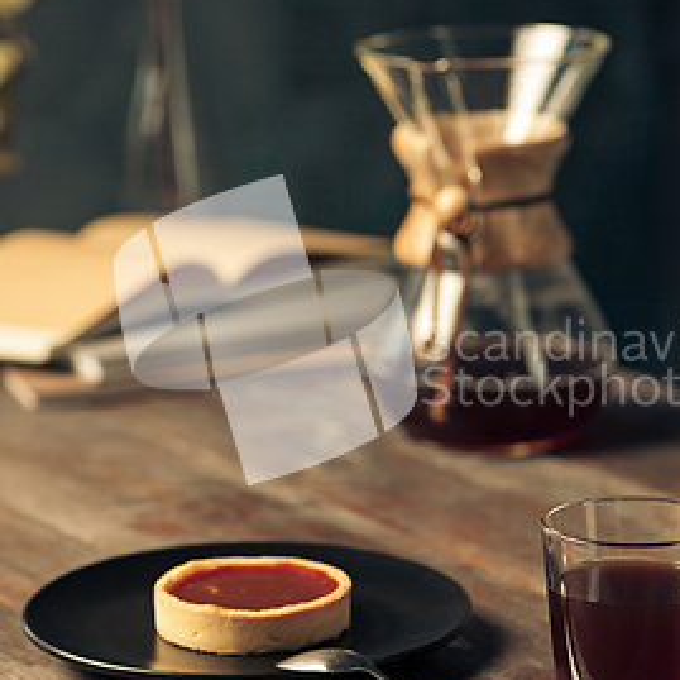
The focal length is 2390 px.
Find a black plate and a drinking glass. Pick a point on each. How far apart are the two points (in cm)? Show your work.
Black plate: at (135, 648), depth: about 100.2 cm
Drinking glass: at (638, 613), depth: about 93.7 cm
Difference in the image plane: about 20.6 cm
Depth difference = 100.2 - 93.7 = 6.5 cm
Total distance = sqrt(difference in the image plane^2 + depth difference^2) = sqrt(20.6^2 + 6.5^2) = 21.6 cm
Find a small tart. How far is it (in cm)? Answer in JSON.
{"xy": [251, 605], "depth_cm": 100.7}
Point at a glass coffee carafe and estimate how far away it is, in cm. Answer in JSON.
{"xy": [494, 233], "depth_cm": 132.6}
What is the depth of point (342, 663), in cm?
97.3
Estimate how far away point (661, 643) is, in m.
0.94
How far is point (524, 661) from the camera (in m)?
1.03
